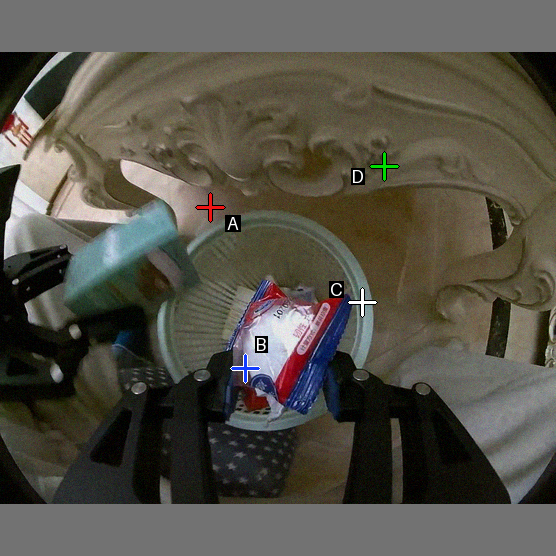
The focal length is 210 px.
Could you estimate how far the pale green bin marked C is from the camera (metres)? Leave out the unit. 0.194
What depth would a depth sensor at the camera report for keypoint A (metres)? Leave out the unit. 0.543
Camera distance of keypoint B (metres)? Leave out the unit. 0.092
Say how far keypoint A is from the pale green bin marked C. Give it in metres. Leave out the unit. 0.497
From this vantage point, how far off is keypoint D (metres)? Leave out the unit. 0.114
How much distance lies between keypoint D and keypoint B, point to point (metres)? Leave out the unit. 0.144
